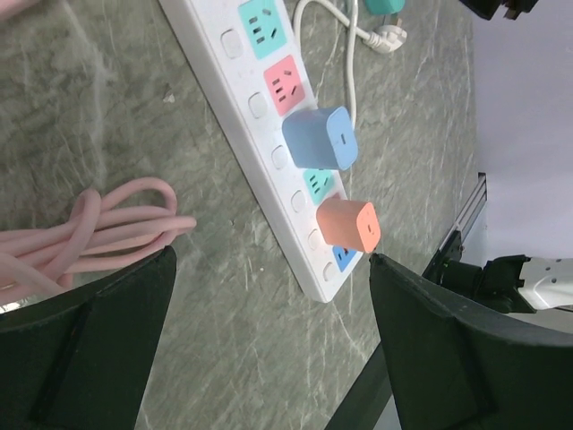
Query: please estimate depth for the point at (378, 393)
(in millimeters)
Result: approximately 518 mm
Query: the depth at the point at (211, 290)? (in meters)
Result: approximately 0.273 m
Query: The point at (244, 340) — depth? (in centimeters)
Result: approximately 30.6 cm
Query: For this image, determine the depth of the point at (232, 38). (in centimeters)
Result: approximately 21.9 cm
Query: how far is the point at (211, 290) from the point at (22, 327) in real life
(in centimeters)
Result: approximately 20.8 cm
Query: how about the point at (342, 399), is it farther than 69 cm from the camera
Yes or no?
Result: no
